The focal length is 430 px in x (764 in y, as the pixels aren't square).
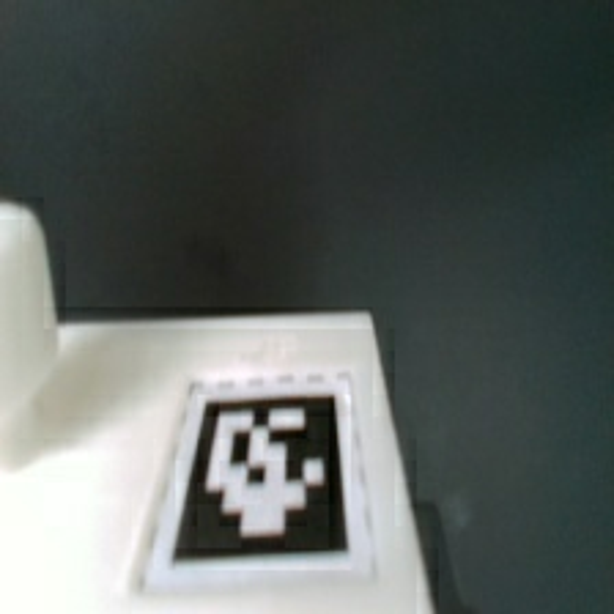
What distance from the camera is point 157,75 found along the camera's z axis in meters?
0.132

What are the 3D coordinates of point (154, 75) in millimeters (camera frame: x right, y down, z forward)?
(-48, -39, 132)

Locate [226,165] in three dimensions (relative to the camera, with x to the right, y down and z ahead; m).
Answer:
(-0.027, -0.025, 0.138)

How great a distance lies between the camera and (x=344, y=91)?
13.4 cm

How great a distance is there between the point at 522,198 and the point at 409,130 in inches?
1.56

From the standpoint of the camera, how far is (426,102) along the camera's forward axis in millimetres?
135

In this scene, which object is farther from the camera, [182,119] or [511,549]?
[511,549]

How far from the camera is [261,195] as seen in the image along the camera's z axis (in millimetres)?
140

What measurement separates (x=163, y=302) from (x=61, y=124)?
0.142 ft

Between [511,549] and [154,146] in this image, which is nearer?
[154,146]

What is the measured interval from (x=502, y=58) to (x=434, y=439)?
77 mm

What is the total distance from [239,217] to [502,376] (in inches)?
3.85

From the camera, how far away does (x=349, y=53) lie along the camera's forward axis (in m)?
0.132

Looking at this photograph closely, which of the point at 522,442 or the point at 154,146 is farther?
the point at 522,442

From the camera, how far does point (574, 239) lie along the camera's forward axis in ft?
0.475

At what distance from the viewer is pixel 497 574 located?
0.173 meters

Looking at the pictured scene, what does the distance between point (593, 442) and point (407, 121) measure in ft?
0.327

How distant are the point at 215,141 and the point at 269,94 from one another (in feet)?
0.063

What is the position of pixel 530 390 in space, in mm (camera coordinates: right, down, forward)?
(79, 18, 156)

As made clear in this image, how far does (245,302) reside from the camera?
0.148 metres

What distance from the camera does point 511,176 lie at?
5.52 inches
